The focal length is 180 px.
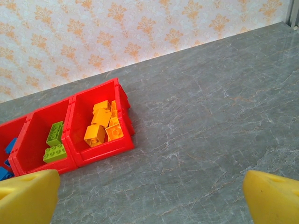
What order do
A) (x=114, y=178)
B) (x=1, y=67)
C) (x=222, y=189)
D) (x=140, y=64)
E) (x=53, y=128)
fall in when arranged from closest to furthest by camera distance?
(x=222, y=189) < (x=114, y=178) < (x=53, y=128) < (x=140, y=64) < (x=1, y=67)

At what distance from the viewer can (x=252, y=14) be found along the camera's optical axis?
21.18 inches

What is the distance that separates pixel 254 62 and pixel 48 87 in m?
0.728

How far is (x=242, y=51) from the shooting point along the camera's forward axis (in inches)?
19.18

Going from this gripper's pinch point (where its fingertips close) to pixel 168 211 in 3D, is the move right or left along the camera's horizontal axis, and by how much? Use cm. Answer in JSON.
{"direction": "right", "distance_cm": 2.5}

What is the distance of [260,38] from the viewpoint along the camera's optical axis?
1.646 feet

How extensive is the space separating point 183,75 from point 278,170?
308 millimetres

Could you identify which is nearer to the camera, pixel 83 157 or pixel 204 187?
pixel 204 187

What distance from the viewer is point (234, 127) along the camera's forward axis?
13.55 inches

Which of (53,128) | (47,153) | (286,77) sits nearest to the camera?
(286,77)

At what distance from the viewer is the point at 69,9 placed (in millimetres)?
533

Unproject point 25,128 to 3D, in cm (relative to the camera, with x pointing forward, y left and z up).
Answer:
(42.2, 29.4, -4.2)

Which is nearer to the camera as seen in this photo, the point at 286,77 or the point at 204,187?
the point at 204,187

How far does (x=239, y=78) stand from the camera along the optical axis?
0.424 meters

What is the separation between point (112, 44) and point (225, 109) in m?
0.424

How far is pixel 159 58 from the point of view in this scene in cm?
59.5

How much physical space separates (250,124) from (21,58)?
0.744m

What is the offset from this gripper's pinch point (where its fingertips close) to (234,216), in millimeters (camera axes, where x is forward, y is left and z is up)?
(159, -116, -112)

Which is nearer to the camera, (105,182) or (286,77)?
(105,182)

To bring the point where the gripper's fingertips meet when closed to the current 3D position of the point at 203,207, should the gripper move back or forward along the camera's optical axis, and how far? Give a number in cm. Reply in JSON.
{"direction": "forward", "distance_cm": 17.8}

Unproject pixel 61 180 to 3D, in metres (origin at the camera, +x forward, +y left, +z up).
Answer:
(0.388, 0.192, -0.151)

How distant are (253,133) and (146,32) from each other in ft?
1.425

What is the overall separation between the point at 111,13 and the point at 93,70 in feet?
0.723

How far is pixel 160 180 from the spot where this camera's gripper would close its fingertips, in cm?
24.5

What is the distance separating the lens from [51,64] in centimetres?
66.0

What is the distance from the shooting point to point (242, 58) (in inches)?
18.49

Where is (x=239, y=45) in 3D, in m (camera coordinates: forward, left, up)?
(0.510, -0.248, 0.183)
